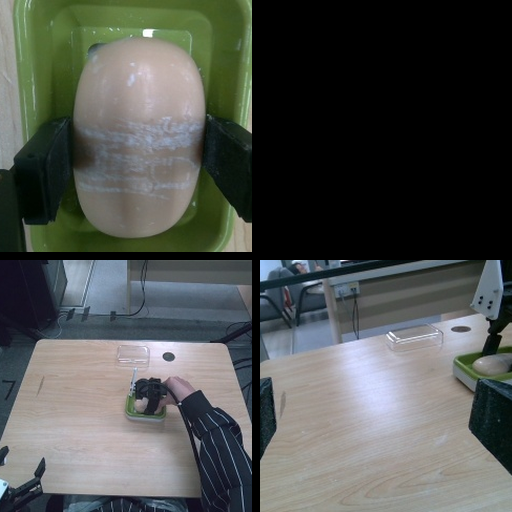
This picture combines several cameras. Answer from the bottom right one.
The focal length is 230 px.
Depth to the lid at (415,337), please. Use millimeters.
About 589 millimeters
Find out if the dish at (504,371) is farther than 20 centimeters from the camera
Yes
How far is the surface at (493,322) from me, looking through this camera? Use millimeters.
About 426 millimeters
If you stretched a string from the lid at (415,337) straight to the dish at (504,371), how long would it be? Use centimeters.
About 24.6 centimeters
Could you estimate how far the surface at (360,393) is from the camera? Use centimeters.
About 42.9 centimeters
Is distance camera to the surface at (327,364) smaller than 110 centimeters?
Yes
